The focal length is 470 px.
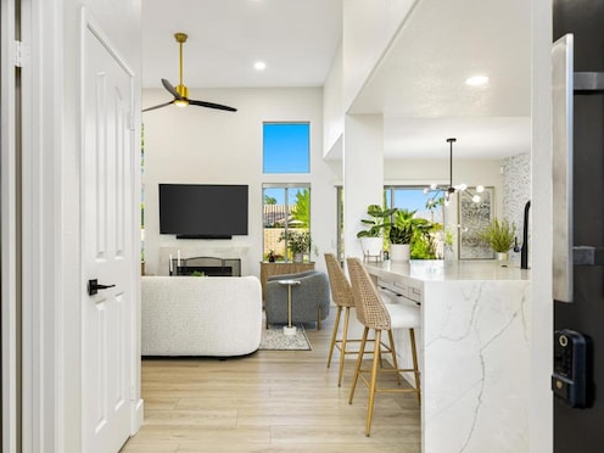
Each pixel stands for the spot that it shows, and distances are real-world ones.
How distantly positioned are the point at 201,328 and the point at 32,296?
8.62 ft

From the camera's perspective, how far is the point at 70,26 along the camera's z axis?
179 centimetres

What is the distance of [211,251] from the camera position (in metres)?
7.91

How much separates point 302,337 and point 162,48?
14.0ft

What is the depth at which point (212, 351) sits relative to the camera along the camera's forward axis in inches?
163

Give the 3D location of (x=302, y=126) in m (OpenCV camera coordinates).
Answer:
(0.00, -1.74, 8.27)

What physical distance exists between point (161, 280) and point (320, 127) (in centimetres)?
482

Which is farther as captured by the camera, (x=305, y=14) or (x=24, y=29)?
(x=305, y=14)

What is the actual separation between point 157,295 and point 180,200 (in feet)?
13.1

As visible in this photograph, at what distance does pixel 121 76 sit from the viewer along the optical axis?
96.9 inches

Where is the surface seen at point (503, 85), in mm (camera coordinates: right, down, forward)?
(1612, -1129, 3963)

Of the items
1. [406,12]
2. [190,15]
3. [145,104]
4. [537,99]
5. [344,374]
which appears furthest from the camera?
[145,104]

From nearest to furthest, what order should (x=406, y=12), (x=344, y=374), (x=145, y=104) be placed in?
1. (x=406, y=12)
2. (x=344, y=374)
3. (x=145, y=104)

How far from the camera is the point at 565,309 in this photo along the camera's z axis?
0.69 metres

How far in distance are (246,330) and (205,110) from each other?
493 centimetres

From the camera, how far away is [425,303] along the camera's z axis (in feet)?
7.95

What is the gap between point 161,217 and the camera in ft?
25.7

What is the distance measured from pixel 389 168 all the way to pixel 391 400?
24.0ft

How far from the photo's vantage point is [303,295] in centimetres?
566

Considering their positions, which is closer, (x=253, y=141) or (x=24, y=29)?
(x=24, y=29)

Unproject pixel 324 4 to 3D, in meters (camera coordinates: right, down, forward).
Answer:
(0.24, -2.47, 5.34)

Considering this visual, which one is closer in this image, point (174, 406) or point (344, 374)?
point (174, 406)

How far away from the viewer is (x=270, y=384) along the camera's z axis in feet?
11.6
